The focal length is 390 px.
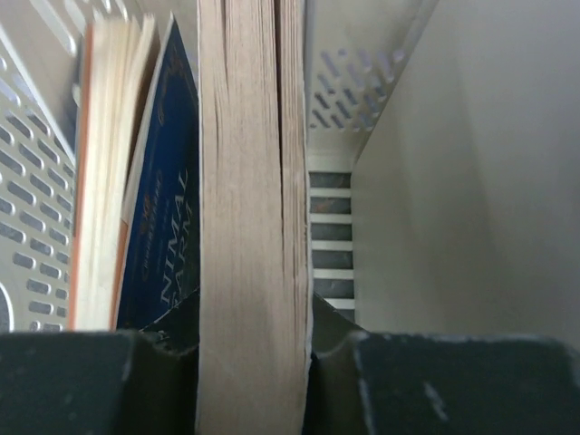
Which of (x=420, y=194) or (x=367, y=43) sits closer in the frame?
(x=420, y=194)

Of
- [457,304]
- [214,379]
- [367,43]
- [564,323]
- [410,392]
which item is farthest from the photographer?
[367,43]

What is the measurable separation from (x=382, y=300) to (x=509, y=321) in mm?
122

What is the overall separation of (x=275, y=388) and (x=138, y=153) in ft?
0.261

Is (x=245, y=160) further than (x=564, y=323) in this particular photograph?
No

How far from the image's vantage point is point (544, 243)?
0.112 meters

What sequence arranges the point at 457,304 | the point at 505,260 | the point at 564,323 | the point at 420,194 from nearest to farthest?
the point at 564,323
the point at 505,260
the point at 457,304
the point at 420,194

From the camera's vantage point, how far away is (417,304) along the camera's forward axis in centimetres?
19.5

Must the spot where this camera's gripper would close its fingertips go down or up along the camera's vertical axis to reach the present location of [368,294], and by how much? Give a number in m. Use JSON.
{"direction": "down", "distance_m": 0.037}

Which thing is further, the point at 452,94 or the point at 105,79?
the point at 452,94

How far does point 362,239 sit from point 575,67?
0.204m

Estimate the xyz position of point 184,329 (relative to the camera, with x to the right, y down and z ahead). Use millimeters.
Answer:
(-21, 23, 77)

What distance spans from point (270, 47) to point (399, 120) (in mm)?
172

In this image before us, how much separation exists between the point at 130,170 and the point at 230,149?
0.178 feet

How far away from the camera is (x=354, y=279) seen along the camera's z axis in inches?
12.49

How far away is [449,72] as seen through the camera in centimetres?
17.4

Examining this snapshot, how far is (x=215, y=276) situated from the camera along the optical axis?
0.070 metres

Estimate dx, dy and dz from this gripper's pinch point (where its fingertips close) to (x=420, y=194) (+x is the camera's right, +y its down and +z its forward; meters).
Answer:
(0.077, -0.029, 0.049)

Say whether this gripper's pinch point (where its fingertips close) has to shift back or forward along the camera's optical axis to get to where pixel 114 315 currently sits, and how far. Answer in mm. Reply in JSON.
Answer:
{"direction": "back", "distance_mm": 49}

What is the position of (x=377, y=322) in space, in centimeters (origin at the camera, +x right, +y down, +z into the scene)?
(5.5, 6.7, 25.4)

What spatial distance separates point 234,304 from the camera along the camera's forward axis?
7.0 cm

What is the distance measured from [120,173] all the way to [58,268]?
0.621ft

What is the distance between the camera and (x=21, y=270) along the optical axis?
21.8 centimetres

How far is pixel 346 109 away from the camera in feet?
0.912

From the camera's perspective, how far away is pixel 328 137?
315 mm

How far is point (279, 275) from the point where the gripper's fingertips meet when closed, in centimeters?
7.8

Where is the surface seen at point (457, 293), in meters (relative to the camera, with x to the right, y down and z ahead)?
(0.065, 0.030, 0.158)
